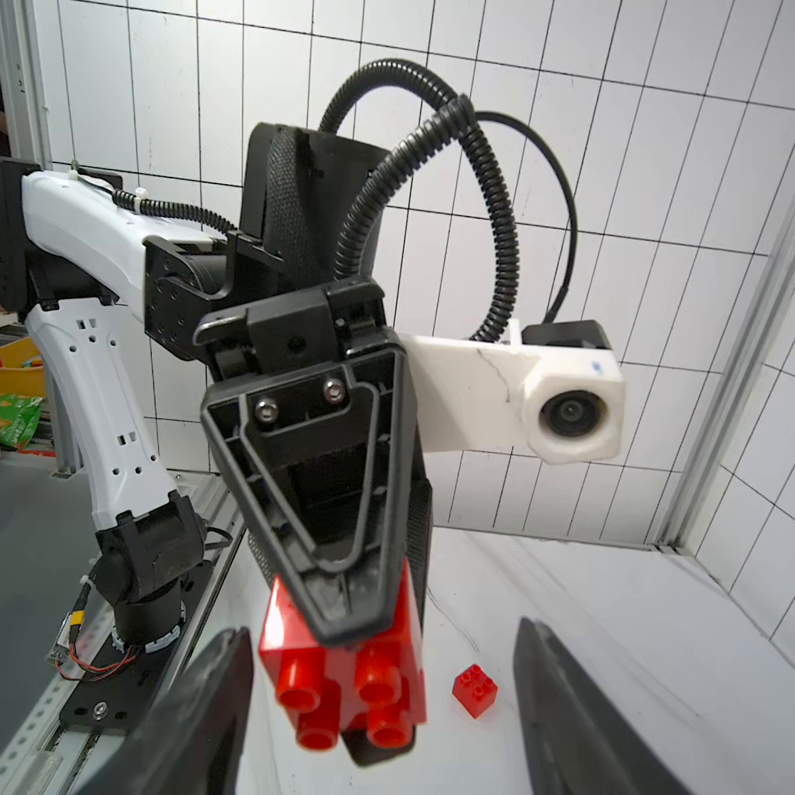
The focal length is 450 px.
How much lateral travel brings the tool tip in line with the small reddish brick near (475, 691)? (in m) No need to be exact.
Right: 0.10 m
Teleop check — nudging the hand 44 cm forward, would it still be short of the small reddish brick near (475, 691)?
Nope
